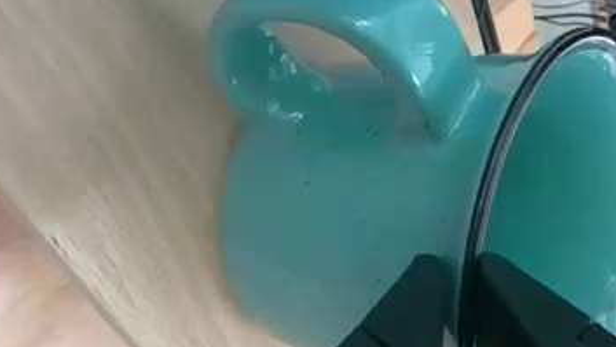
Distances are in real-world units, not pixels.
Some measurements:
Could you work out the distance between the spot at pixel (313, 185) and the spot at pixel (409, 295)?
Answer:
Best guess: 63 millimeters.
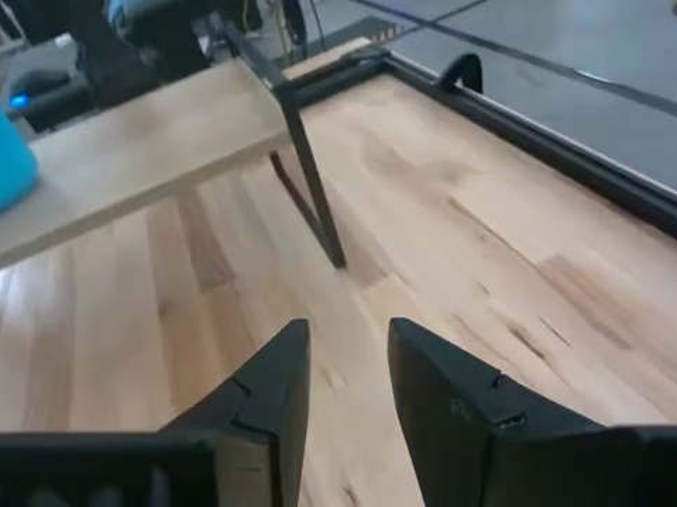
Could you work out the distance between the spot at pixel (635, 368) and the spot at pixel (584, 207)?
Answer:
Best guess: 157 millimeters.
